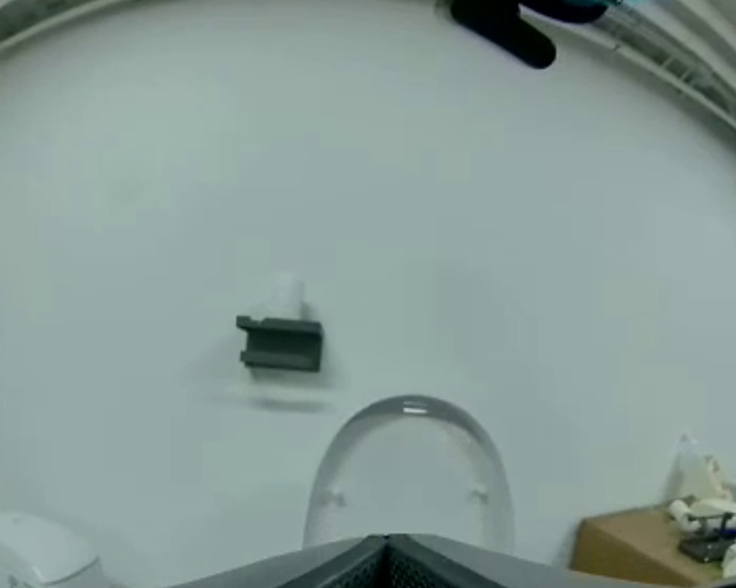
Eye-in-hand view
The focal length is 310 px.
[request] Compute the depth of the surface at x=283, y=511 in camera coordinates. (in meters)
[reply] 0.571
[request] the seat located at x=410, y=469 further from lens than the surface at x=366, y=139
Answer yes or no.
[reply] no
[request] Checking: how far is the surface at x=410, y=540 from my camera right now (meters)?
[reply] 0.081
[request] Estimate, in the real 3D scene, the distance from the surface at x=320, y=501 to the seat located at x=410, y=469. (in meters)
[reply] 0.156
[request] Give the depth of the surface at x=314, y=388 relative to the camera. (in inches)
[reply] 25.8
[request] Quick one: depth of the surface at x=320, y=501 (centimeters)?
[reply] 40.2
